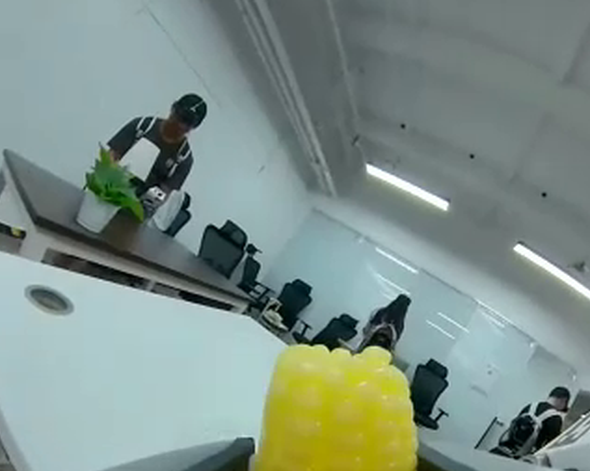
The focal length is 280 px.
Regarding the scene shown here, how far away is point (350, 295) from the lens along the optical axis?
4.278 metres

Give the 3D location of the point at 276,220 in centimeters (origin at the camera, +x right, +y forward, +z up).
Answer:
(-31.9, 490.5, 25.9)

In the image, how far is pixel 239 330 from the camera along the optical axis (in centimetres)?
78.2

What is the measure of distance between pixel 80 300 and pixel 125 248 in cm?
53.9

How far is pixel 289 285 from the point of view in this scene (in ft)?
14.507

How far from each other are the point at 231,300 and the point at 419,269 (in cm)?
352.2

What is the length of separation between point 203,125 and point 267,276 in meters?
2.638

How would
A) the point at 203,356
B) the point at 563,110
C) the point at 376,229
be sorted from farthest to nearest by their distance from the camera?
1. the point at 376,229
2. the point at 563,110
3. the point at 203,356

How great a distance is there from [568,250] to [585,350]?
1623mm

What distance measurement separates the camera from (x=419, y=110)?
3.571 m

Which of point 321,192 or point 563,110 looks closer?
point 563,110

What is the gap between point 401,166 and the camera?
176.49 inches

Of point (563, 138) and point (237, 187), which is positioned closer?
point (563, 138)

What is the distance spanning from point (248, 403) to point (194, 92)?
3.308 meters

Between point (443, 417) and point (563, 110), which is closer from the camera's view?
point (563, 110)

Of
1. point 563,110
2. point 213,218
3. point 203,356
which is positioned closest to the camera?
point 203,356

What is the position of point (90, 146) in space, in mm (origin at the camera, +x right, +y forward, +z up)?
(-1800, 2286, 858)

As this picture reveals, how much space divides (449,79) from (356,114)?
45.75 inches

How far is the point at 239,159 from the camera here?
3.828m

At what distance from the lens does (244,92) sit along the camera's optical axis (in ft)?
11.448

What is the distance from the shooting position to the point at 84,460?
0.139 metres

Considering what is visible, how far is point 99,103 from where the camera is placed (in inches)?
87.44

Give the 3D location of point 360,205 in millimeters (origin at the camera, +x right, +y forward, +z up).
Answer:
(1126, 4905, 542)
